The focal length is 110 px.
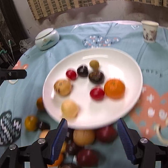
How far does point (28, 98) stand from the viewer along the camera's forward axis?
12.40 inches

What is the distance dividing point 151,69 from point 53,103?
283mm

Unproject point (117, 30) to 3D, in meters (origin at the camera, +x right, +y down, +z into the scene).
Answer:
(0.155, -0.262, 0.446)

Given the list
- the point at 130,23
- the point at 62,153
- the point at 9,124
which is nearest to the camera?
the point at 62,153

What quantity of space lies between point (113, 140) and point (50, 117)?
164 mm

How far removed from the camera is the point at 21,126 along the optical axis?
0.252 metres

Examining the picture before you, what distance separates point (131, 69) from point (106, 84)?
0.291 ft

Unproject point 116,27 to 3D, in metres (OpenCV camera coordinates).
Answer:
(0.160, -0.293, 0.466)

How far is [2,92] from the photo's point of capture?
1.287ft

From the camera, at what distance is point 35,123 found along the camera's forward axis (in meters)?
0.228

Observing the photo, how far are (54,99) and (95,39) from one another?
0.320m

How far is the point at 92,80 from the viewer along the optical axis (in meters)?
0.259

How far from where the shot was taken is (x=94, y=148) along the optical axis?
177mm

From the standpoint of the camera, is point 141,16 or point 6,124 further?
point 141,16

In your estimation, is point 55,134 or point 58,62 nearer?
point 55,134

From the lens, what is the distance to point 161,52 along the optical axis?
28.5 centimetres

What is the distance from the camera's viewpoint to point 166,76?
22.1 cm

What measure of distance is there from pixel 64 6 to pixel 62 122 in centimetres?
111.7

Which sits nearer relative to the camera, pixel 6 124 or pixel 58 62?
pixel 6 124

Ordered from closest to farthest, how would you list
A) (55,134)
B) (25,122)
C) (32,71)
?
(55,134) → (25,122) → (32,71)

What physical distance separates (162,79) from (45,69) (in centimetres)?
39.5

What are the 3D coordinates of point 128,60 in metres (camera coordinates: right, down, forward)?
(0.118, -0.064, 0.262)

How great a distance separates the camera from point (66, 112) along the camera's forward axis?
204 mm
